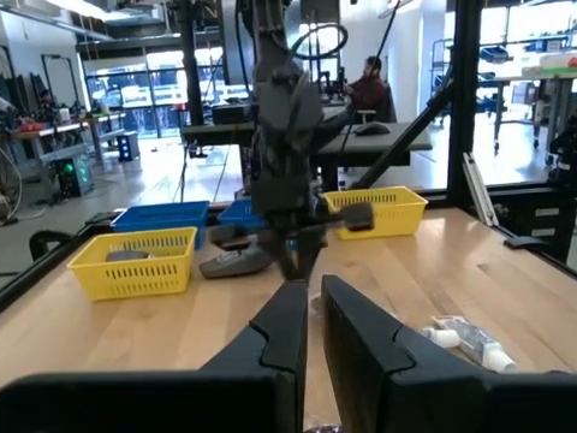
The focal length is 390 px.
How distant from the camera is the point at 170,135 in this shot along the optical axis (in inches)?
168.43

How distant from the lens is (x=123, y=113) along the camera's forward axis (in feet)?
13.709

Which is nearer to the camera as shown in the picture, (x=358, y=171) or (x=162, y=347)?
(x=162, y=347)

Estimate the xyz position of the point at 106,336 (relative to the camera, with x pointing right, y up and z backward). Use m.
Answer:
(-0.205, -0.135, -0.427)

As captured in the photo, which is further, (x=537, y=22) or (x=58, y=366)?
(x=537, y=22)

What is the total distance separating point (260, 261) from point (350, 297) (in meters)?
0.455

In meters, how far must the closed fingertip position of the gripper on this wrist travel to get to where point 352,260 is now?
0.473

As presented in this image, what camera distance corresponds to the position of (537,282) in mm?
482

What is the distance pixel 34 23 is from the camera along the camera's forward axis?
4.023 meters

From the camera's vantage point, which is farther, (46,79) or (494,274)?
(46,79)

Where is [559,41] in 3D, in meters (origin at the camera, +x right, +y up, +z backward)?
(2.305, 1.489, -3.391)

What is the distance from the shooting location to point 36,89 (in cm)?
373.2

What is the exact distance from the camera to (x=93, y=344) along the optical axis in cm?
41.4

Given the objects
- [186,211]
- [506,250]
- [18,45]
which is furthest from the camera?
[18,45]

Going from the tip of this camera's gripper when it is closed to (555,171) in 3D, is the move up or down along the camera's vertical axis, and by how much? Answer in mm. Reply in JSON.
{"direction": "up", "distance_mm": 109}

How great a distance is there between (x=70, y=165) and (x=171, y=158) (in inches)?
38.98

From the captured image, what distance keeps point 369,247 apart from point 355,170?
57.4 centimetres

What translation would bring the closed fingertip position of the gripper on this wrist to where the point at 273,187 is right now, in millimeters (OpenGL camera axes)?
(-21, 48, -261)

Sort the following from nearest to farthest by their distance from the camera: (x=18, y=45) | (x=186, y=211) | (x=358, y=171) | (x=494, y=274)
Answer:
(x=494, y=274) → (x=186, y=211) → (x=358, y=171) → (x=18, y=45)

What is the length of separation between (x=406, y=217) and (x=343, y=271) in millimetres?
163

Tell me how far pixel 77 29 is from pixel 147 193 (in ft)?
7.110

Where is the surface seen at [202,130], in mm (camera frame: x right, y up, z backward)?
(-245, 244, -1101)

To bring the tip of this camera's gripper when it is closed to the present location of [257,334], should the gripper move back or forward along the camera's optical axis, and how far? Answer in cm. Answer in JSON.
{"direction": "back", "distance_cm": 4.0}

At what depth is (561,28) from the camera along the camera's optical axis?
130.96 inches

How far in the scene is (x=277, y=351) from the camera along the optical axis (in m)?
0.064

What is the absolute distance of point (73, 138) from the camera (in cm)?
388.7

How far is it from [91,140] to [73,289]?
4.178m
